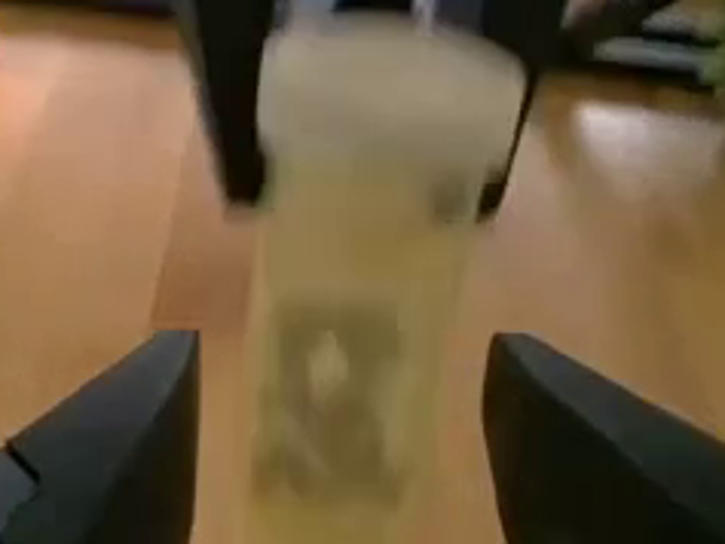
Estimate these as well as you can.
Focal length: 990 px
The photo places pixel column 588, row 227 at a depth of 611 millimeters.
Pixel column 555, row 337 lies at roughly 536 millimeters from the camera.
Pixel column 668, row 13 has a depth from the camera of 774 millimeters.
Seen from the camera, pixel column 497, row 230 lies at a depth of 595 millimeters.
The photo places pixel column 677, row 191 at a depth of 655 millimeters.
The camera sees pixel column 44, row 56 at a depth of 662 millimeters.
